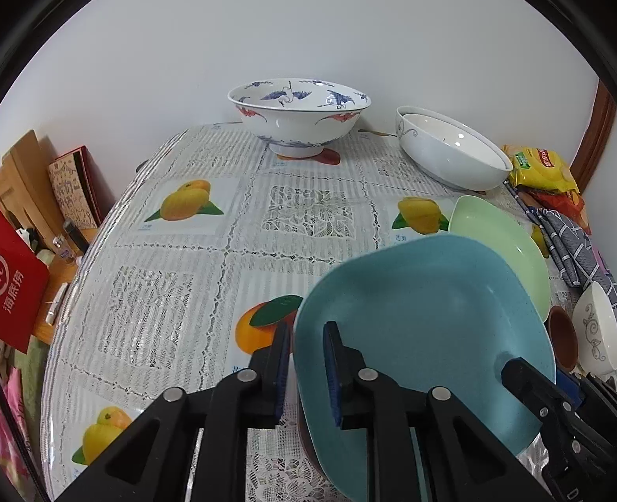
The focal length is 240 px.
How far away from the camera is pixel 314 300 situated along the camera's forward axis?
13.3 cm

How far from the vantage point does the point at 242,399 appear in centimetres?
6.6

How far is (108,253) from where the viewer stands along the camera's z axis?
17.9 centimetres

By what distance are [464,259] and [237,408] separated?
157mm

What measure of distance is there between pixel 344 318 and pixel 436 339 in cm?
6.1

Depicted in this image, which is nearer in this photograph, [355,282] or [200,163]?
[355,282]

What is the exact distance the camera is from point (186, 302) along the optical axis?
0.519 ft

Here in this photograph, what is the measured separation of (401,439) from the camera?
0.151 ft

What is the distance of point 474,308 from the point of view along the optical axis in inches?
5.16

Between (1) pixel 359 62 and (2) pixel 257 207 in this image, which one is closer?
(2) pixel 257 207

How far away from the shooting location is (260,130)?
0.25 m

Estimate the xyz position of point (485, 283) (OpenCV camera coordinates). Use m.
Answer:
(0.119, 0.019, 0.130)

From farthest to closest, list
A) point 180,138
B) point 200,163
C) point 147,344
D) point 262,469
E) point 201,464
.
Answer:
point 180,138 → point 200,163 → point 147,344 → point 262,469 → point 201,464

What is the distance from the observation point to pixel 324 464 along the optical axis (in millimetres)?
83

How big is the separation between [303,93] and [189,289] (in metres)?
0.33

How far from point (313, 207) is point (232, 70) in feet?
0.99

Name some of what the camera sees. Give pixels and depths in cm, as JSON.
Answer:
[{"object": "green plate", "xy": [502, 246], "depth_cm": 22.4}, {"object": "desk", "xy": [184, 246], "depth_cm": 19.0}, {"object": "teal plate", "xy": [424, 309], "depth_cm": 13.8}, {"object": "painted bowl", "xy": [298, 112], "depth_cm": 21.0}]

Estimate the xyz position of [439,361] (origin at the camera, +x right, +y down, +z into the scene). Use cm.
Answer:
(8.1, 6.6, 12.0)
